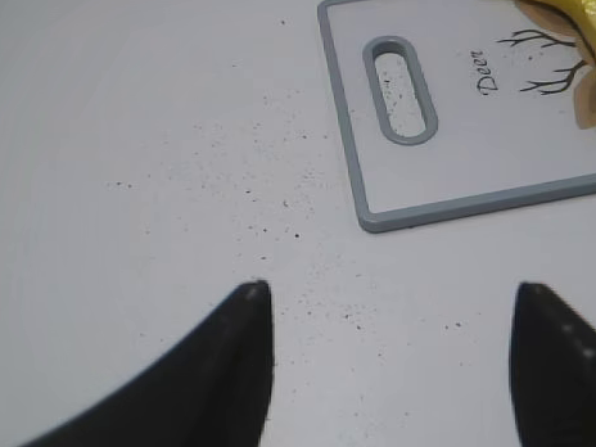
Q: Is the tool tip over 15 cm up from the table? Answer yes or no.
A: yes
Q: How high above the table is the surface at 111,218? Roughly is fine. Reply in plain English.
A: Its height is 0 cm.
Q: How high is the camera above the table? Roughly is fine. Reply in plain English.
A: The camera is at 33 cm.
